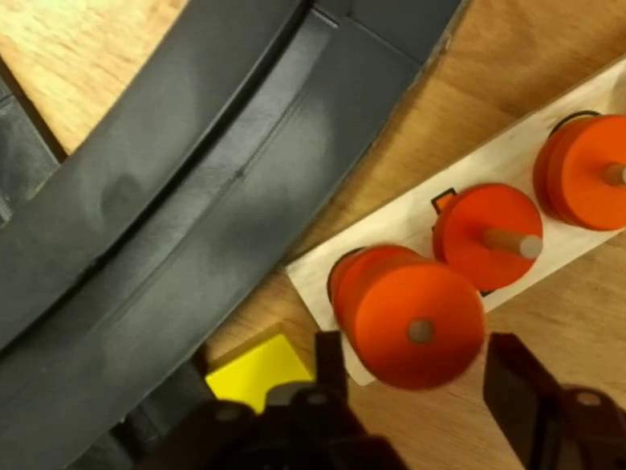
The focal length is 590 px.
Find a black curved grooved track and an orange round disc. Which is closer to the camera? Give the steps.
Black curved grooved track: pixel (197, 81), depth ≈ 16.4 cm
Orange round disc: pixel (614, 139), depth ≈ 18.8 cm
Depths: 16.4 < 18.8
Closer to the camera: black curved grooved track
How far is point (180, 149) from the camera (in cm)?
16.7
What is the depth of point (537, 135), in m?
0.20
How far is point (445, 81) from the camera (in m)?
0.21
